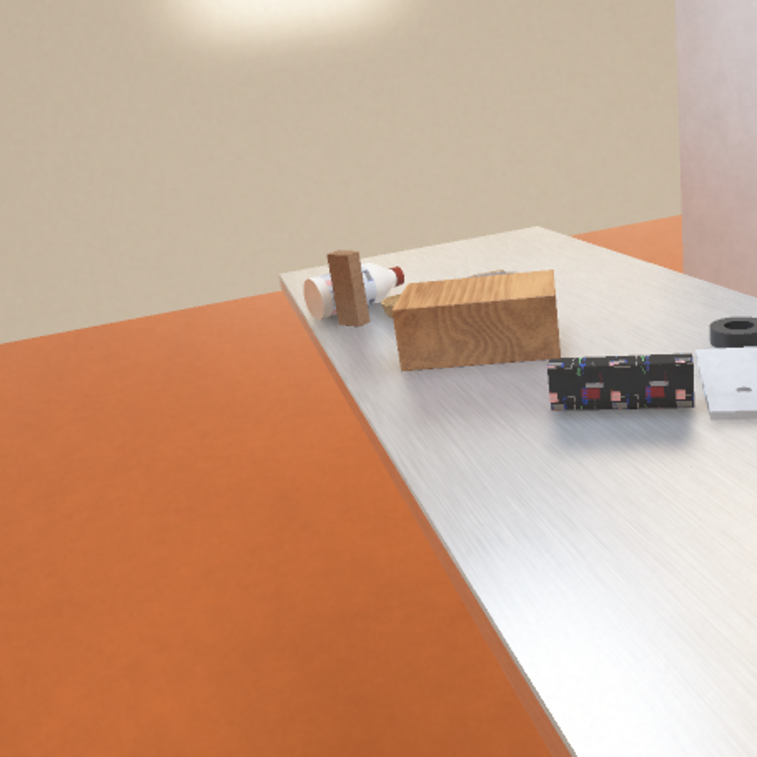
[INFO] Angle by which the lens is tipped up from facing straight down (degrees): 70°
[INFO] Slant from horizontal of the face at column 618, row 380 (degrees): 90°
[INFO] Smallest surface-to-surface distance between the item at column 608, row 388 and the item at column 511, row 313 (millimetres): 122 mm
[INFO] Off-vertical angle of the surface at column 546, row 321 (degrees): 0°
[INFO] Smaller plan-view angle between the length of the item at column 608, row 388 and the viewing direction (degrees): 69°
